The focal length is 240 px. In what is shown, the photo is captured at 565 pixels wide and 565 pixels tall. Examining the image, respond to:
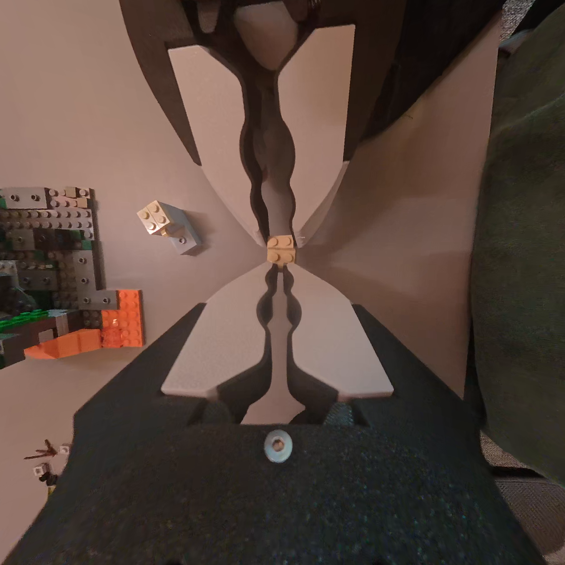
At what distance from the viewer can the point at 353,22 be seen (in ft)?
0.247

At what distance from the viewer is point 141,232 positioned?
191 mm

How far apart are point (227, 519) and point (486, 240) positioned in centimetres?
21.6

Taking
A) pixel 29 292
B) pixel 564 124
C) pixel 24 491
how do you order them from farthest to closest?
1. pixel 24 491
2. pixel 29 292
3. pixel 564 124

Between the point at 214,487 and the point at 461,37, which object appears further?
the point at 461,37

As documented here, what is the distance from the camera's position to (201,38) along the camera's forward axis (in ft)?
0.284

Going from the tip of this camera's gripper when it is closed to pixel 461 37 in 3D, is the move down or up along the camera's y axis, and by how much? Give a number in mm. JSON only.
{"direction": "up", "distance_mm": 147}

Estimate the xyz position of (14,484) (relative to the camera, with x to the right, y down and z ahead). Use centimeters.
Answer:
(-25.6, 19.3, 22.7)

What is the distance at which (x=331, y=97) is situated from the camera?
0.289 ft

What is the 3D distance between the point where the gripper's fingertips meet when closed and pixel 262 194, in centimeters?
7.3

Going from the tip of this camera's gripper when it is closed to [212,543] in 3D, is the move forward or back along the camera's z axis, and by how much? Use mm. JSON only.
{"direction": "back", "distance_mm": 106}

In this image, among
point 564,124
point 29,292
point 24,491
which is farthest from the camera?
point 24,491

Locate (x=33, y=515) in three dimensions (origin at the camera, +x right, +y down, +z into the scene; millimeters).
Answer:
(-242, 227, 230)

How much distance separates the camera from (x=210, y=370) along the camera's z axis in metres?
0.068

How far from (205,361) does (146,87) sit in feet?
0.700

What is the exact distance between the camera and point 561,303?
0.440ft

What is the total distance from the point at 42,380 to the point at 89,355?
52 mm

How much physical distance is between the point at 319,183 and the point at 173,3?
0.077 m

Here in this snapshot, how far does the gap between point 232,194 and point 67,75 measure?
183mm

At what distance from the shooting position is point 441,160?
175 millimetres

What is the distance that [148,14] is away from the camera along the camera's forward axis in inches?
3.20

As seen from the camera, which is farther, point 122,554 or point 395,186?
point 395,186

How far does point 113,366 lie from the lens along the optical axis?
8.16 inches

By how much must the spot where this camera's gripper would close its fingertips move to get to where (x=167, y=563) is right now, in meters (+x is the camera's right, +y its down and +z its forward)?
(-0.016, 0.051, -0.108)

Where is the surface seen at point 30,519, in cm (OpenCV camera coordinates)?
(-24.6, 23.1, 23.1)

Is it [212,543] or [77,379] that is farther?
[77,379]

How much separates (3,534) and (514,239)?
0.516m
